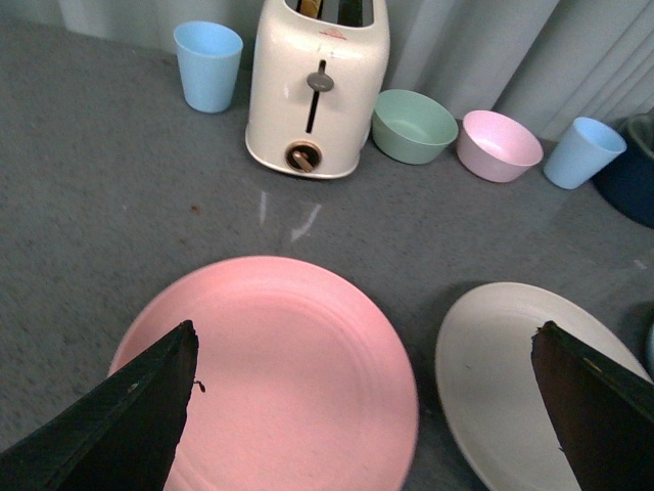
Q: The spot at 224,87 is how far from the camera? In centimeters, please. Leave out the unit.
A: 49.6
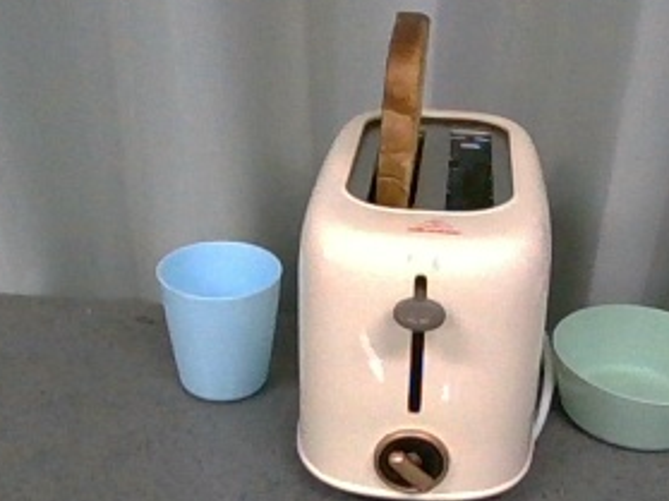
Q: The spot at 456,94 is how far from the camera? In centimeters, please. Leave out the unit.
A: 66.9
